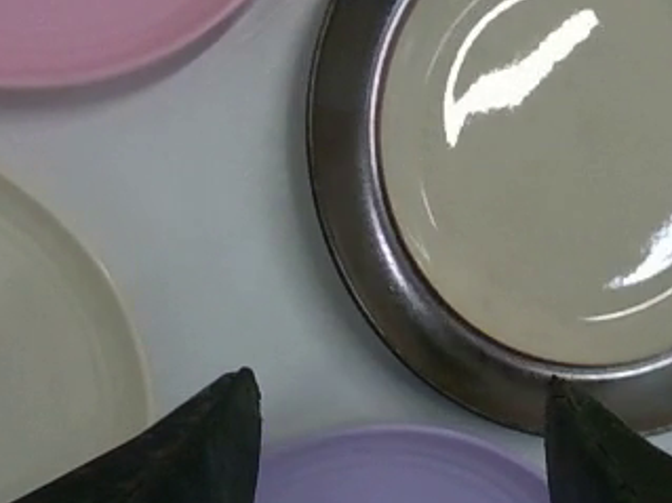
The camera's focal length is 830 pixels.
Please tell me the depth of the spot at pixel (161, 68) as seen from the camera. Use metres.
0.301 m
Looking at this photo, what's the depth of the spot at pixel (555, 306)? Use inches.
12.4 in
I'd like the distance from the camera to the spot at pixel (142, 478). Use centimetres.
9.8 cm
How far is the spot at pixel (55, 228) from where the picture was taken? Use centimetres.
29.2 cm
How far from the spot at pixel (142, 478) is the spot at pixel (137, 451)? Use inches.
0.4 in
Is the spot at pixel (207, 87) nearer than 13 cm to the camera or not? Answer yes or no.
no
